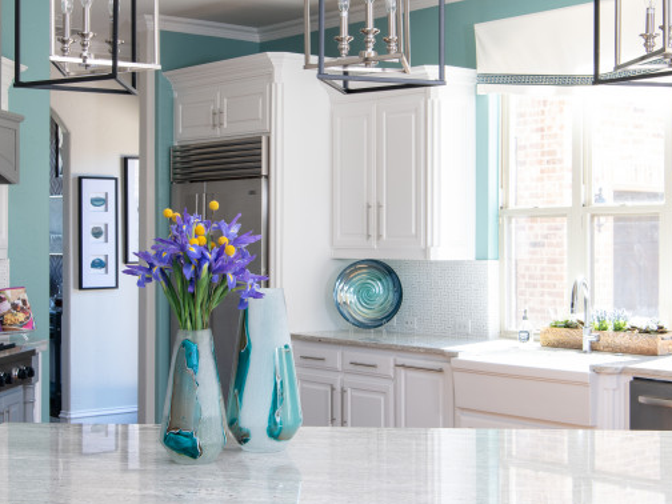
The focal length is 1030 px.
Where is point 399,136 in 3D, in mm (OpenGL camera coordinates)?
(345, 625, -5554)

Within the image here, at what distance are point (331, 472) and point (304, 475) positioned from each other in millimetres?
65

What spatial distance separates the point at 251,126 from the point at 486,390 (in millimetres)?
2155

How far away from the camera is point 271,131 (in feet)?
19.1

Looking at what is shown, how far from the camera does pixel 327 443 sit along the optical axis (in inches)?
105

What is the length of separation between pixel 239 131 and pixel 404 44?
3.97m

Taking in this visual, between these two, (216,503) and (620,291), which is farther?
(620,291)

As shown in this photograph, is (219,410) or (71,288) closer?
(219,410)

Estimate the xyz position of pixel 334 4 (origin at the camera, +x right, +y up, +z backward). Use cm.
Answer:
(-1, 144, -600)

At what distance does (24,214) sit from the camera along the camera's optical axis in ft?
18.9

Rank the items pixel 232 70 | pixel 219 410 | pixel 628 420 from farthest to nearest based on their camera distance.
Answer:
pixel 232 70 > pixel 628 420 > pixel 219 410

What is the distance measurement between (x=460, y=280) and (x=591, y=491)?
364 cm

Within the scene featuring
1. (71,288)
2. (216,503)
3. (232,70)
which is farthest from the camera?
(71,288)

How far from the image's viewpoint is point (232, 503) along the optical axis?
81.1 inches

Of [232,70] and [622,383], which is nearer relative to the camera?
[622,383]

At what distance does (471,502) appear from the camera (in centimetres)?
204

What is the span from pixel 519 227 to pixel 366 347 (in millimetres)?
1073

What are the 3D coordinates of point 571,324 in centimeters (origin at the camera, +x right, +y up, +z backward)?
(118, -36, -508)

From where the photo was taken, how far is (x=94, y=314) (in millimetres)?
8004

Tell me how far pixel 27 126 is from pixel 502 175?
8.67 feet

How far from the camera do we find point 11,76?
18.4ft

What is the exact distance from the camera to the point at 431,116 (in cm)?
540

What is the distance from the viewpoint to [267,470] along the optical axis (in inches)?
93.0
